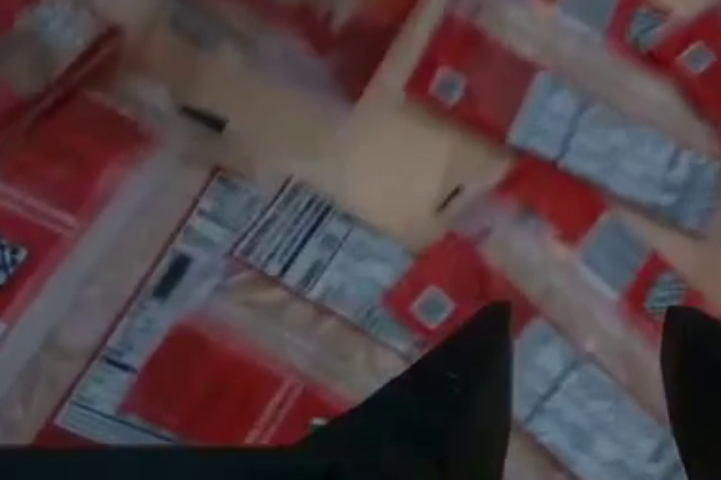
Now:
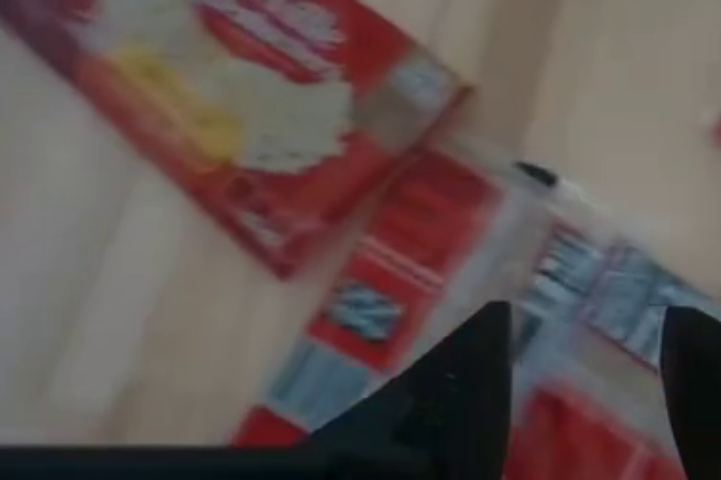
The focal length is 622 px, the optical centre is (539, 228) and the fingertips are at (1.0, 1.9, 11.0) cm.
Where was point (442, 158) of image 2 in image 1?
[90, 102]
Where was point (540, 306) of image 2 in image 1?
[192, 245]
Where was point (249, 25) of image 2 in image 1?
out of view
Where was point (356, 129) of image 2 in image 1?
out of view
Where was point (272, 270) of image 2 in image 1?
out of view
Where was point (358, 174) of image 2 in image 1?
out of view
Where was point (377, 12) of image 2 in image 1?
out of view
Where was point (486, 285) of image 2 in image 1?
[133, 227]
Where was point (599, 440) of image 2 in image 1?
[246, 373]
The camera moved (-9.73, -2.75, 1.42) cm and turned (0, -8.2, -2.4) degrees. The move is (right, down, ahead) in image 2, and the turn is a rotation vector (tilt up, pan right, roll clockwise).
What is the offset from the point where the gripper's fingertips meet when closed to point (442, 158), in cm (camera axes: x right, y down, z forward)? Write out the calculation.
In image 1: (90, 102)
Lens distortion: small
Corrected for the turn = (90, 102) rotated by (0, 8.2, 2.4) degrees = (218, 97)
Disparity in x = 218 - 442 = -224 px
Pixels from centre = 218 - 539 = -321 px
Depth = (focal length × move right - pixels from centre × move ahead) / disparity = (622 × (-9.73) - (-321) × 1.42) / (-224) = (-6052.06 - (-455.82)) / (-224) = -5596.24 / (-224) = 25.0 cm
Right of the camera = (x - centre x) × depth / focal length = (442 - 539) × 25.0 / 622 = -3.9 cm
Down from the camera = (y - centre y) × depth / focal length = (158 - 228) × 25.0 / 622 = -2.8 cm
Offset = (right, down, depth) - fingertips = (-3.9, -2.8, 25.0) - (1.0, 1.9, 11.0) = (-4.9, -4.7, 14.0) cm
Between the fingers? no
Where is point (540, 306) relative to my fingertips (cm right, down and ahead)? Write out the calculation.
In image 1: (192, 245)
Lens distortion: small
Corrected for the turn = (192, 245) rotated by (0, 8.2, 2.4) degrees = (300, 232)
Disparity in x = 300 - 540 = -240 px
Pixels from centre = 300 - 539 = -239 px
Depth = (focal length × move right - pixels from centre × move ahead) / disparity = (622 × (-9.73) - (-239) × 1.42) / (-240) = (-6052.06 - (-339.38)) / (-240) = -5712.68 / (-240) = 23.8 cm
Right of the camera = (x - centre x) × depth / focal length = (540 - 539) × 23.8 / 622 = 0.0 cm
Down from the camera = (y - centre y) × depth / focal length = (306 - 228) × 23.8 / 622 = 3.0 cm
Offset = (right, down, depth) - fingertips = (0.0, 3.0, 23.8) - (1.0, 1.9, 11.0) = (-1.0, 1.1, 12.8) cm
Between the fingers? no
